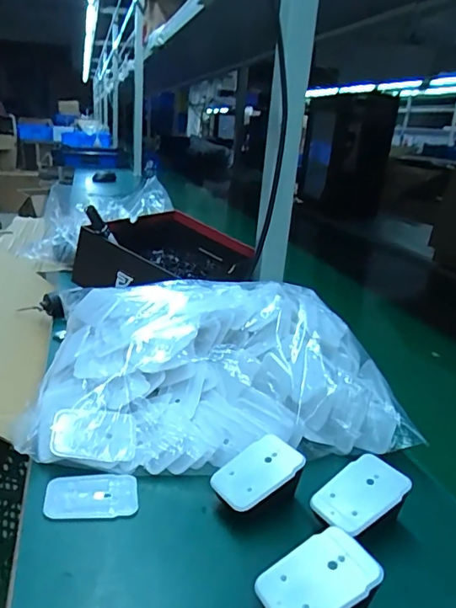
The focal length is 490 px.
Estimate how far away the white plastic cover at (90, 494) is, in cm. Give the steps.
Opposite edges: (44, 498), (138, 498)
Actual size ≈ 7.5 cm
Size in pixels = 138 - 44 = 94 px
Depth = focal length · actual size / size in pixels = 490 · 7.5 / 94 = 39.1 cm
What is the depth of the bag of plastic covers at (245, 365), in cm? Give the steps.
Opposite edges: (13, 443), (405, 412)
Actual size ≈ 42.1 cm
Size in pixels = √((405 - 13)² + (443 - 412)²) = 393 px
Depth = focal length · actual size / size in pixels = 490 · 42.1 / 393 = 52.5 cm
